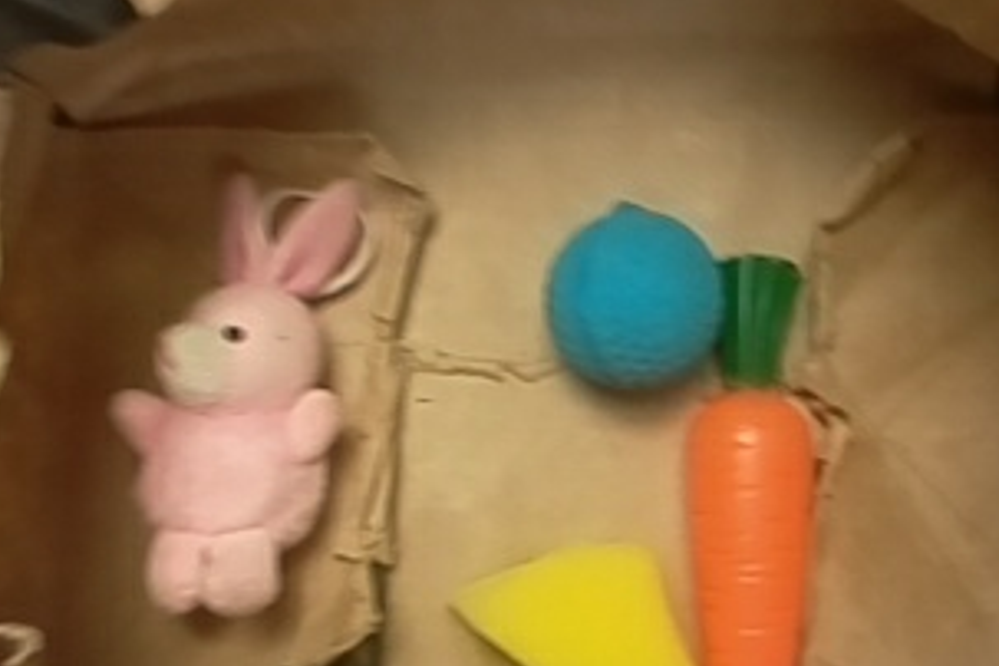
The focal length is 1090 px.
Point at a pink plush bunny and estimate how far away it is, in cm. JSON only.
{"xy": [239, 446], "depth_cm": 24.1}
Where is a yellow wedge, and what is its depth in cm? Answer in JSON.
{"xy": [598, 661], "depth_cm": 23.6}
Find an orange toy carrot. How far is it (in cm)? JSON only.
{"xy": [753, 555], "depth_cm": 24.0}
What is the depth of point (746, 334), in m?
0.244
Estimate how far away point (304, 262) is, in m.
0.260
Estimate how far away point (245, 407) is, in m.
0.242
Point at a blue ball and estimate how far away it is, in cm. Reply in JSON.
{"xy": [634, 291], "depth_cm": 23.1}
